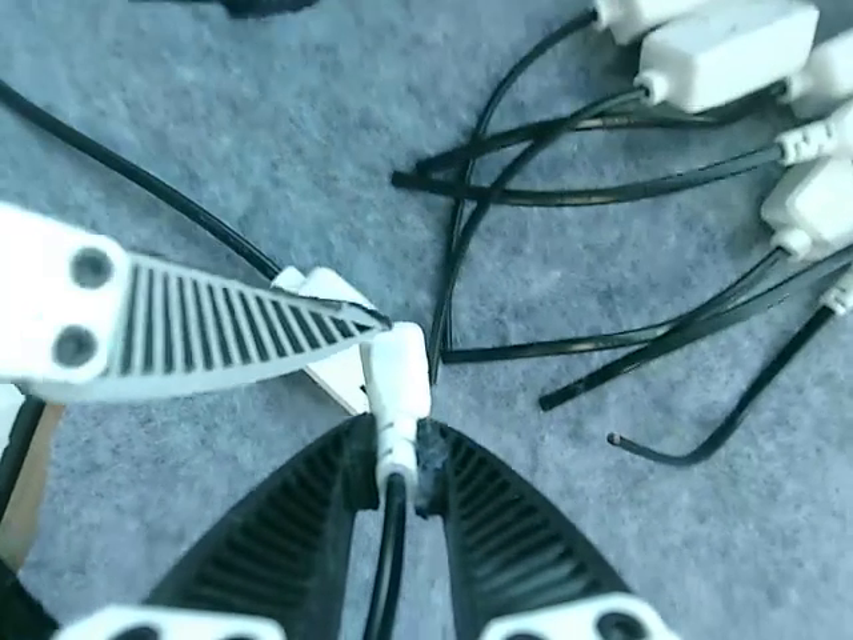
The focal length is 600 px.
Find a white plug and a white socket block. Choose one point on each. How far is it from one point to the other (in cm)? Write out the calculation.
White plug: at (724, 52), depth: about 18.4 cm
White socket block: at (807, 210), depth: about 19.8 cm
Difference across the image: about 5.6 cm
Depth difference = 19.8 - 18.4 = 1.4 cm
Distance = sqrt(difference across the image^2 + depth difference^2) = sqrt(5.6^2 + 1.4^2) = 5.8 cm
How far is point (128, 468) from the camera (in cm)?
20.4
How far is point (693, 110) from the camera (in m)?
0.19
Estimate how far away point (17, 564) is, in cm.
20.3
